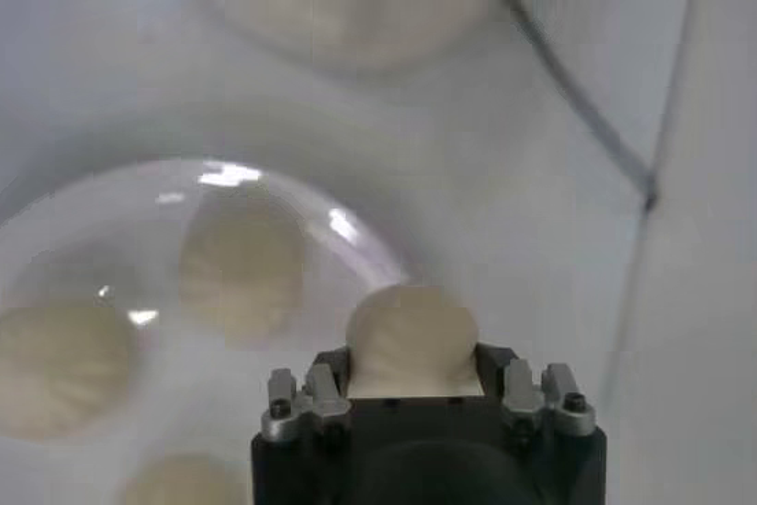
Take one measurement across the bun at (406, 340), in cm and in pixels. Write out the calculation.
Actual span ~ 6.6 cm
Edges: (347, 342), (476, 339)
Span in the image = sqrt((476 - 347)**2 + (342 - 339)**2) = 129 px
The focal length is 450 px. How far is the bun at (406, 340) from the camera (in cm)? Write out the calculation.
Distance = focal length * actual span / span in the image = 450 * 6.6 / 129 = 23.0 cm
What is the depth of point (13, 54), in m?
0.286
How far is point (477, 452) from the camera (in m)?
0.135
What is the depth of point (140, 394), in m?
0.294
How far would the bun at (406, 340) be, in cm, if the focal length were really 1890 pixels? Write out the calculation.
Distance = focal length * actual span / span in the image = 1890 * 6.6 / 129 = 96.7 cm
